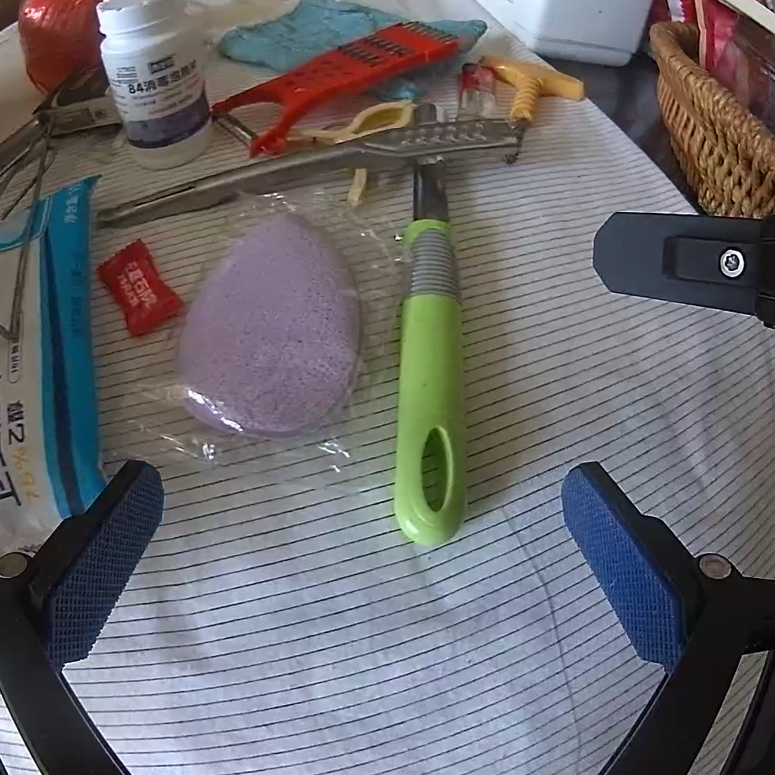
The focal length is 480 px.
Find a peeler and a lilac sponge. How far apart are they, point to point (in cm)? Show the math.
Peeler: at (432, 380), depth ≈ 15.5 cm
Lilac sponge: at (269, 333), depth ≈ 16.1 cm
Difference in the image plane ≈ 5.6 cm
Depth difference = 16.1 − 15.5 = 0.6 cm
Total distance = √(difference in the image plane² + depth difference²) = √(5.6² + 0.6²) = 5.6 cm
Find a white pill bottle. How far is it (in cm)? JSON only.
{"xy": [155, 74], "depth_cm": 19.0}
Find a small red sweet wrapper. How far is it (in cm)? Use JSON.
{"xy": [140, 286], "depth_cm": 18.2}
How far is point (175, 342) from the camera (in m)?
0.17
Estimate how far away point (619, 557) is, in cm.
7.7
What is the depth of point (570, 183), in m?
0.24
